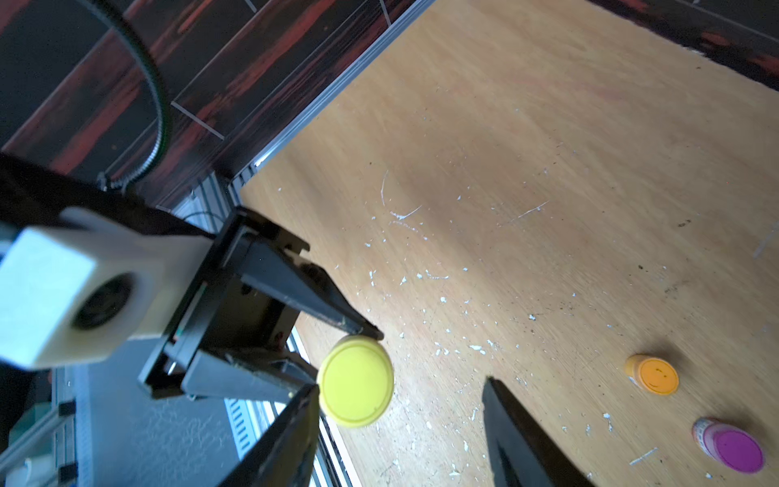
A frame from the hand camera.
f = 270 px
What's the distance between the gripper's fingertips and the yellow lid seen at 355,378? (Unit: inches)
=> 1.1 in
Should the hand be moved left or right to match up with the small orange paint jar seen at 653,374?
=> right
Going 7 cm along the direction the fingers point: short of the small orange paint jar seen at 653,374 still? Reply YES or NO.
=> YES
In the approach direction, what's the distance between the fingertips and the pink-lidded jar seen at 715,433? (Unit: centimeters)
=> 9.1 cm
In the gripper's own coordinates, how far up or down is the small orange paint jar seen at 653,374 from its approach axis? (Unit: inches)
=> down 5.8 in
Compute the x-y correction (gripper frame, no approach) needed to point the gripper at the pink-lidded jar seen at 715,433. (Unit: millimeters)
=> right 296 mm; down 173 mm
